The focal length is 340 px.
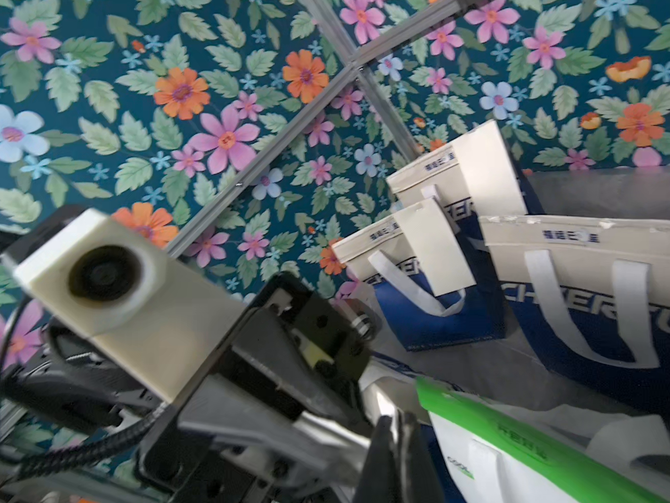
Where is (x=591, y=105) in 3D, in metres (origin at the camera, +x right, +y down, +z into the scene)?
(0.470, -0.251, 0.557)

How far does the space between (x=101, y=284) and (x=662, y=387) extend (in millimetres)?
461

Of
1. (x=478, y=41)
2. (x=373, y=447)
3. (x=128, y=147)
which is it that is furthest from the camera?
(x=128, y=147)

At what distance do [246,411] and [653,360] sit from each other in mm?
368

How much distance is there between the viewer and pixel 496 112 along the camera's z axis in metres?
0.715

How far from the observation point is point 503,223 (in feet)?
1.097

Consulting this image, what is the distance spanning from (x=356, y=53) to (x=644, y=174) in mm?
690

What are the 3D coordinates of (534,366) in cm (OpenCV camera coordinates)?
(30.3, 16.1, 48.4)

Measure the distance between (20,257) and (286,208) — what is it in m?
0.791

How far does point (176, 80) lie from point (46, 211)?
335 millimetres

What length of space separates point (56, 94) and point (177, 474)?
0.778 m

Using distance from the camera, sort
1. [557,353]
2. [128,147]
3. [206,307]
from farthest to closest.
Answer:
1. [128,147]
2. [557,353]
3. [206,307]

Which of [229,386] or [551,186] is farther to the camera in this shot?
[551,186]

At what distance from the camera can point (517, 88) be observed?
63.9 centimetres

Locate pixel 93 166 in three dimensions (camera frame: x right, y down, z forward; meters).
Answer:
(-0.458, -0.156, 0.740)

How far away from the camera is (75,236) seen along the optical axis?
0.135 metres

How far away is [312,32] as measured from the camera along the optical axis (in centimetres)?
85.8

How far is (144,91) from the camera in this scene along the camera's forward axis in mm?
749

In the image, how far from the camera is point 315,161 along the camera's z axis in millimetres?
930

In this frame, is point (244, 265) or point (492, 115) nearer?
point (492, 115)

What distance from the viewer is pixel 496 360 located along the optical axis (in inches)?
21.00

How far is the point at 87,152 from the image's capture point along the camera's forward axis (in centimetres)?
73.2
